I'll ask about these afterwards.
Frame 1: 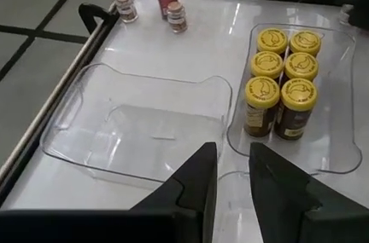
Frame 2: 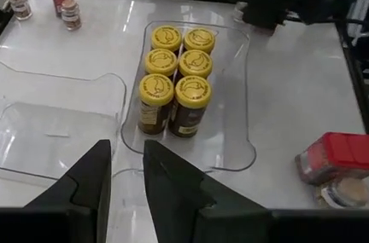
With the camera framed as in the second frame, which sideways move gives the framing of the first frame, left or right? left
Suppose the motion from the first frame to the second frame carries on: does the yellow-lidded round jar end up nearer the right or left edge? left
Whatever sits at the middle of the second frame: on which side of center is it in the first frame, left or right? right
